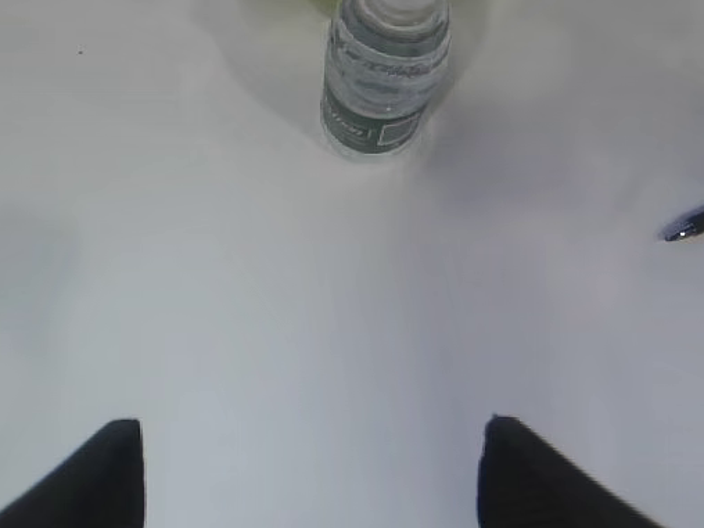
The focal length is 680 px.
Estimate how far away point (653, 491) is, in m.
0.40
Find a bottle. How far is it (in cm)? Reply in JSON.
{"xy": [388, 32], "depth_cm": 29.2}
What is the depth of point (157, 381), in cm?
41.2
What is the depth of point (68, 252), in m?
0.42
